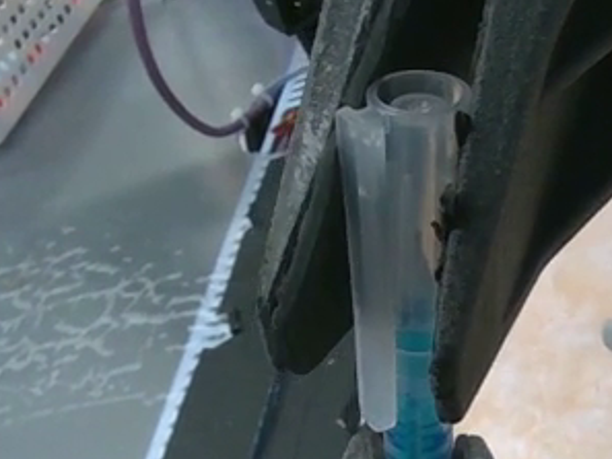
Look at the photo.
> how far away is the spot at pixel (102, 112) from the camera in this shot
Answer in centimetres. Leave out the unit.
76.8
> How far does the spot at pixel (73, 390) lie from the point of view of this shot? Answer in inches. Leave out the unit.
20.3
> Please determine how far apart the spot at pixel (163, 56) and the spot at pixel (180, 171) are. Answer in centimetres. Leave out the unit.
18.8
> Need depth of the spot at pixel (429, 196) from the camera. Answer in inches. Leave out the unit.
3.8
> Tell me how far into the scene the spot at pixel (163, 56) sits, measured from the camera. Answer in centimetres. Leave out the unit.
79.0
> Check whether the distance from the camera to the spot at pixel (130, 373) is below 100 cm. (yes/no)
Yes
